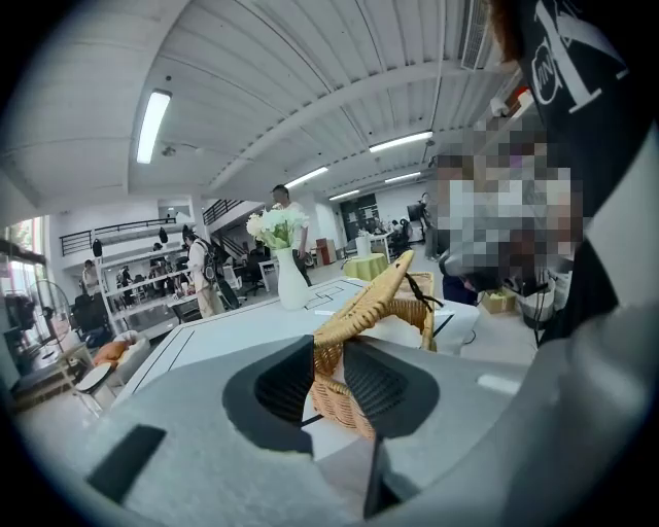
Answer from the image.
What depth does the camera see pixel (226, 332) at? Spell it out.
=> Thirty-nine centimetres.
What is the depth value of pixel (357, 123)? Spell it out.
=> Two hundred twenty-one centimetres.
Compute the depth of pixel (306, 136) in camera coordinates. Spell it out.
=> Two hundred thirty-eight centimetres.
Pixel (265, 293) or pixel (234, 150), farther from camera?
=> Pixel (265, 293).
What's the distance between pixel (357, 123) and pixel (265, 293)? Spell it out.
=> Three hundred ninety-four centimetres.
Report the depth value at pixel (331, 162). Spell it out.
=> Three hundred fifty-nine centimetres.
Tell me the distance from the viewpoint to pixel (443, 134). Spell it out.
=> Two hundred forty-nine centimetres.
